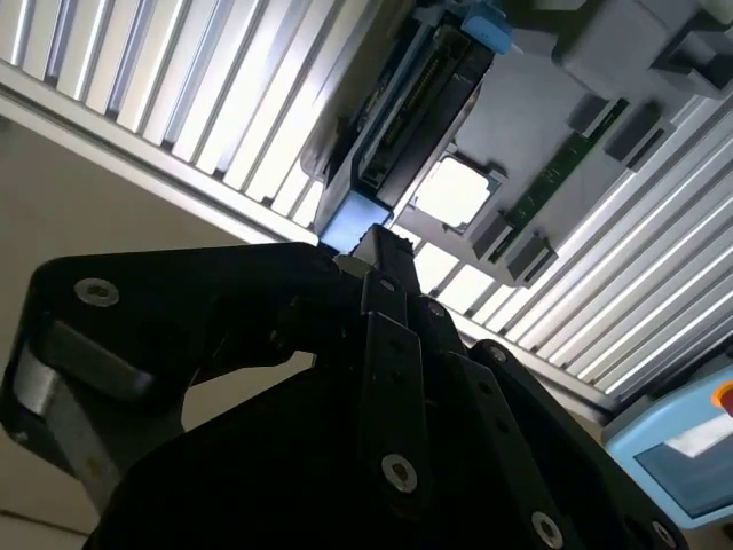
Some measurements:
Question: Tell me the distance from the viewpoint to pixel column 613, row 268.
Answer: 14.7 inches

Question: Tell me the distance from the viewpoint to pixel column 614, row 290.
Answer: 15.2 inches

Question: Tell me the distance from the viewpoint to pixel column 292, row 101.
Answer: 12.2 inches

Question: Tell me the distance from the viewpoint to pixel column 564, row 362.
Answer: 16.9 inches

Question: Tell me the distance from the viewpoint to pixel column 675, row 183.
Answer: 13.1 inches

